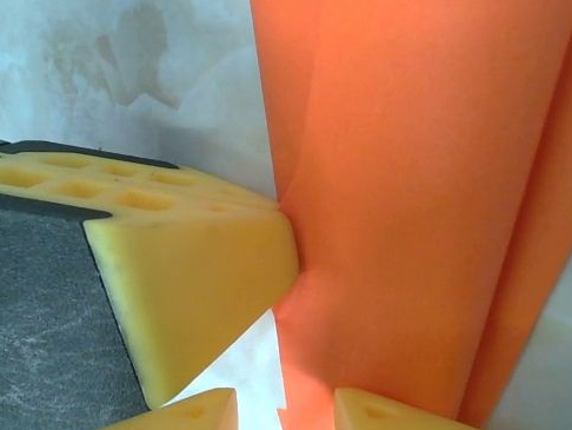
<question>Depth of the orange paper at (425,159) from the viewer?
A. 2.8 inches
B. 5.0 inches</question>
<answer>A</answer>
<question>How far from the camera would you say the spot at pixel (64,303) is?
A. 6.5 inches
B. 4.3 inches
C. 1.9 inches
D. 2.8 inches</question>
<answer>D</answer>
<question>How far is the spot at pixel (440,263) from where the picture was taken?
A. 2.9 inches
B. 1.5 inches
C. 0.7 inches</question>
<answer>A</answer>
<question>How far away from the viewer does the spot at pixel (133,242) sit?
A. 2.8 inches
B. 6.2 inches</question>
<answer>A</answer>
<question>Distance of the orange paper at (425,159) relative to the spot at pixel (64,303)?
A. 2.4 inches
B. 3.9 inches</question>
<answer>A</answer>
<question>distance the spot at pixel (8,322) and the spot at pixel (440,263)
A. 5.3 inches
B. 1.4 inches
C. 2.8 inches
D. 0.8 inches</question>
<answer>C</answer>
<question>Please tell me the depth of the spot at pixel (480,394) as seen from the camera.
A. 3.0 inches
B. 1.6 inches
C. 5.5 inches</question>
<answer>A</answer>
<question>does the spot at pixel (8,322) sit further than 4.4 inches away from the lens
A. No
B. Yes</question>
<answer>A</answer>
